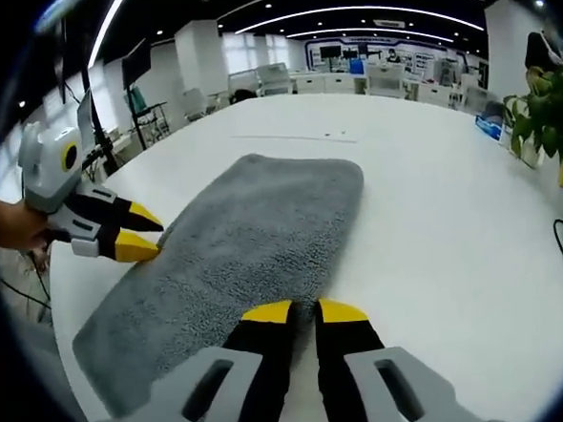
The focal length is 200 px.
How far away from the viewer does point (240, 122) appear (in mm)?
573

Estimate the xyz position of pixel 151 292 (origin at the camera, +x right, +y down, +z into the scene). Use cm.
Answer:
(-11.5, 7.0, 13.9)

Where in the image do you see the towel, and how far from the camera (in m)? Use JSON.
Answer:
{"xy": [245, 242], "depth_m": 0.166}

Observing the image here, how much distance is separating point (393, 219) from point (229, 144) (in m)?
0.366

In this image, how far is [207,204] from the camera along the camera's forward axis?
21.2 centimetres

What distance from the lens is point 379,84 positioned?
1899 mm

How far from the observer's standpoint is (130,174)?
46.0 centimetres

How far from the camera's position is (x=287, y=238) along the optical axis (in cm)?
16.0

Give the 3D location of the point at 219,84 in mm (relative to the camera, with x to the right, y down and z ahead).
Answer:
(-1441, -2817, 3759)

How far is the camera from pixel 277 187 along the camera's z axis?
0.718 ft

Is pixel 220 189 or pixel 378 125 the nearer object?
pixel 220 189

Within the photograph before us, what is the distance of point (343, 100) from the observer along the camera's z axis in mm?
651

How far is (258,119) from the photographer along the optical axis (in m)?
0.558

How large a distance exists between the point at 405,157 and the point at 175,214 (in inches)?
13.92

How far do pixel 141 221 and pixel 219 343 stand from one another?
162mm

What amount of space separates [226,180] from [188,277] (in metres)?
0.137

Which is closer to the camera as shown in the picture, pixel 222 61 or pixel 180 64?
pixel 180 64

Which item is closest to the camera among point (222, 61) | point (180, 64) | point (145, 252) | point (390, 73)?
point (145, 252)
